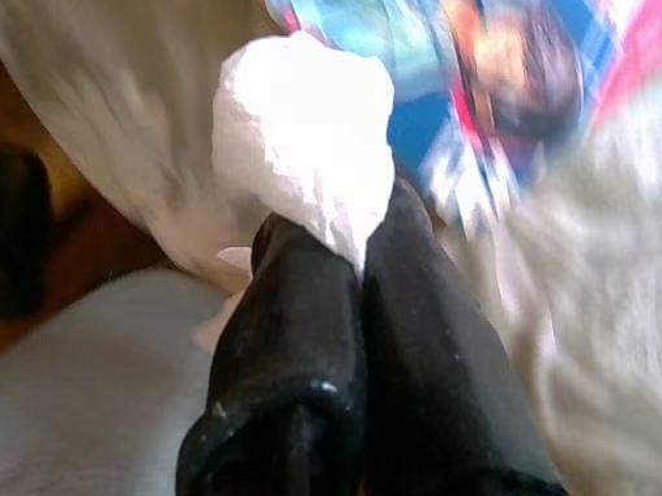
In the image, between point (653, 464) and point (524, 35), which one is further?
point (653, 464)

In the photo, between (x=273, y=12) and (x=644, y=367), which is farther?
(x=644, y=367)

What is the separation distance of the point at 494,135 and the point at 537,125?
0.053 ft

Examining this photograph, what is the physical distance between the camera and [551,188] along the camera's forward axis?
0.19 meters

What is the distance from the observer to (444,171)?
185 millimetres

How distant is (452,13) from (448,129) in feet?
0.13

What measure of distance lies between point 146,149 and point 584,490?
0.26m

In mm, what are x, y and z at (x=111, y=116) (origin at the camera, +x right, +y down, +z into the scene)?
(-102, -61, 244)

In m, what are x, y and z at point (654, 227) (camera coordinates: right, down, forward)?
(0.127, -0.008, 0.205)

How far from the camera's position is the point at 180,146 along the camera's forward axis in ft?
0.77

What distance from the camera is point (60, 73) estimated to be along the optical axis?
0.24m

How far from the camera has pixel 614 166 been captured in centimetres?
19.7

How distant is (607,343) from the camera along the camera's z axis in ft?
0.70

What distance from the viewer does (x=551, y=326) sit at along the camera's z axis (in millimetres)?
213

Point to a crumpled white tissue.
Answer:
[307, 145]

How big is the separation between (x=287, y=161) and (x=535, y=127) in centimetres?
14.9

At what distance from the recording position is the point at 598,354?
215 millimetres
